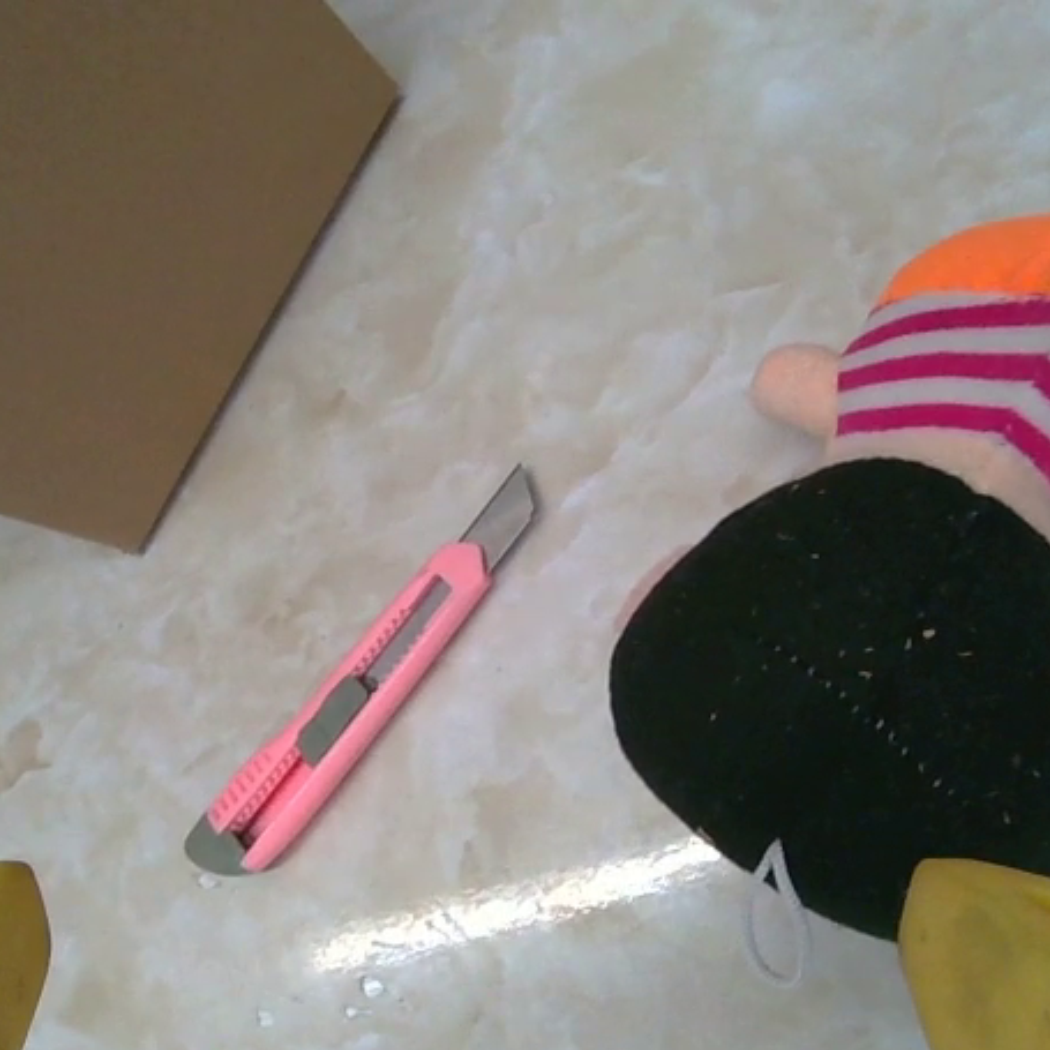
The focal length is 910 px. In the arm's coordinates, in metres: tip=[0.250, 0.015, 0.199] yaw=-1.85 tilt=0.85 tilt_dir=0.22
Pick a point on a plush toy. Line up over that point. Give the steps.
Plush toy: pixel (931, 626)
Spot straight below the gripper: (732, 856)
Gap right in the image ~ 0.044 m
Gap up in the image ~ 0.043 m
Image right, in the arm's axes = (cos(yaw), sin(yaw)) = (cos(-1.85), sin(-1.85)) = (-0.276, -0.961)
Image up, in the arm's axes = (-sin(yaw), cos(yaw)) = (0.961, -0.276)
Move = gap right * image right + gap up * image up = 0.044 * (-0.276, -0.961) + 0.043 * (0.961, -0.276) = (0.029, -0.054) m
Goal = tip + move = (0.250, 0.015) + (0.029, -0.054) = (0.279, -0.039) m
Distance to move = sqrt(0.029**2 + (-0.054)**2) = 0.061 m
Lined up before moving (within 0.02 m)? 0.061 >= 0.02, so no
